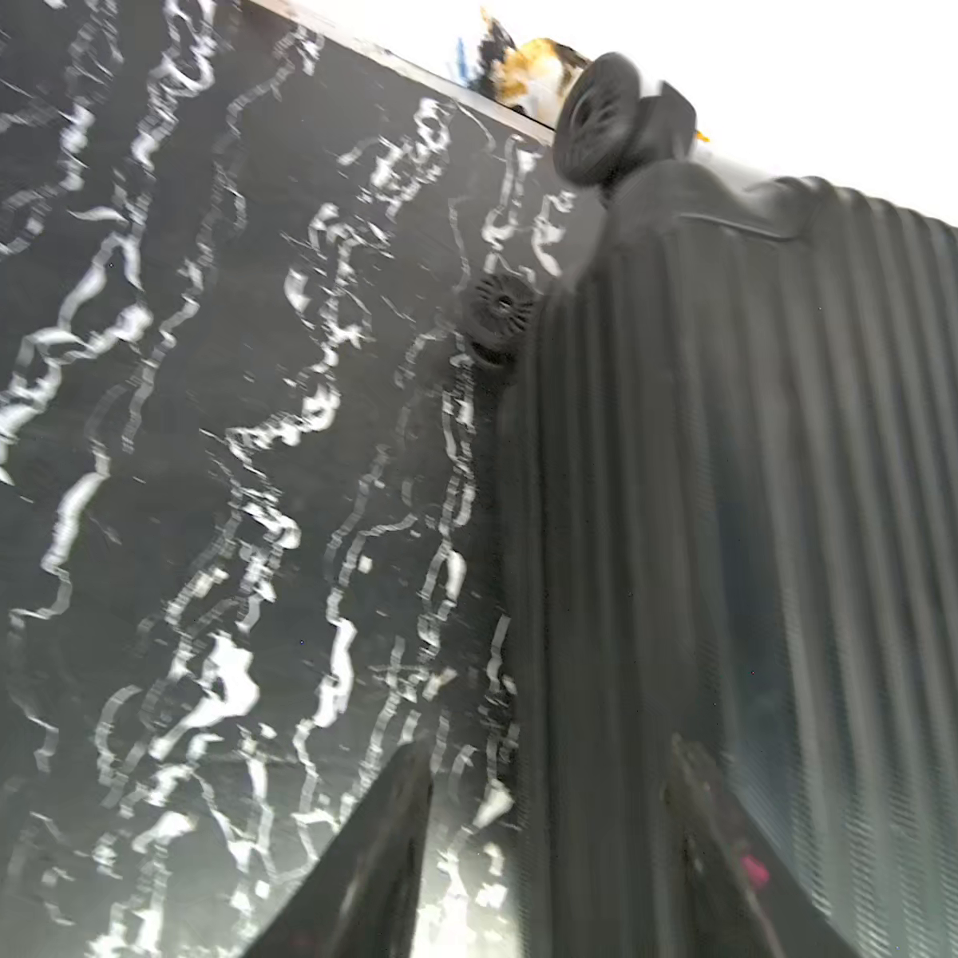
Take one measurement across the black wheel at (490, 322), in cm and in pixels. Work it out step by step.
True span ≈ 6.6 cm
Edge pixels: (475, 359), (511, 275)
Span in pixels = √((511 − 475)² + (359 − 275)²) = 91 px
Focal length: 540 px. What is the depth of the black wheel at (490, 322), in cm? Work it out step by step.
Depth = focal length × true span / span in pixels = 540 × 6.6 / 91 = 39.2 cm
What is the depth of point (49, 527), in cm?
26.5
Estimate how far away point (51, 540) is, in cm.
26.4
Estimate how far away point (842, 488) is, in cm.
18.5
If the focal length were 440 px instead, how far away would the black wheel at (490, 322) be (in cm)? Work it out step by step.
Depth = focal length × true span / span in pixels = 440 × 6.6 / 91 = 31.9 cm
